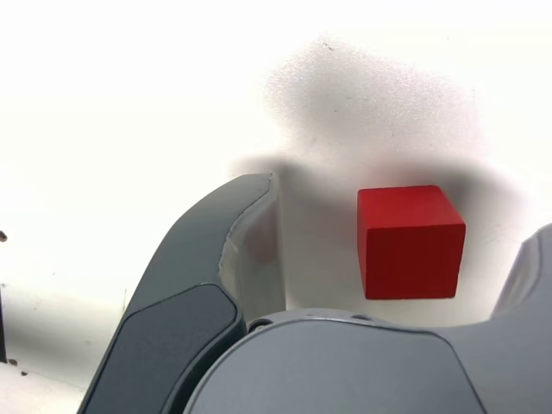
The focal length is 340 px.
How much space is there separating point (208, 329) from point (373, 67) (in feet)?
0.43

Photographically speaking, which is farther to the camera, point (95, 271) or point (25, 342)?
point (25, 342)

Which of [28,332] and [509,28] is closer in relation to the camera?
[509,28]

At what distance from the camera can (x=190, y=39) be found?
0.15 metres

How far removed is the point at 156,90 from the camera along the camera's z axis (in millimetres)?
164

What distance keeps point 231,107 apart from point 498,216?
147 mm

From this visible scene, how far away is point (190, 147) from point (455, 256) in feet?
0.44

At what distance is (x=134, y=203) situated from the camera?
0.642 feet

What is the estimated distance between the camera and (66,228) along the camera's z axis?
0.689ft

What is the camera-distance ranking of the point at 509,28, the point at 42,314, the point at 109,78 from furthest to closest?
the point at 42,314 → the point at 109,78 → the point at 509,28

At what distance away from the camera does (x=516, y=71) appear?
14.1 centimetres

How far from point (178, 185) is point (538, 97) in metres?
0.18

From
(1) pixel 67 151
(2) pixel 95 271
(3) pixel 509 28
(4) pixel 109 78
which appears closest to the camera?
(3) pixel 509 28

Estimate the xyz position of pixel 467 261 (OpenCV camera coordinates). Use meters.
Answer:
(0.108, 0.030, 0.186)

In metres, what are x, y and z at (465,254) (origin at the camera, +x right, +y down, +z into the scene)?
(0.106, 0.026, 0.184)

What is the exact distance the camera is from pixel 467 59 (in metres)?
0.14

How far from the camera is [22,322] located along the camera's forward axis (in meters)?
0.26

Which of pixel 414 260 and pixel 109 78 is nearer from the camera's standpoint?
pixel 414 260

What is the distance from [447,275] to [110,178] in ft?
0.59

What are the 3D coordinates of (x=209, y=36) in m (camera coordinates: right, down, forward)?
(-0.029, -0.077, 0.150)

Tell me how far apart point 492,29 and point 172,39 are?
137 millimetres

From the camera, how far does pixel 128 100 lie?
168 millimetres

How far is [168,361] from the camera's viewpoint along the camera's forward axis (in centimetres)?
6.2
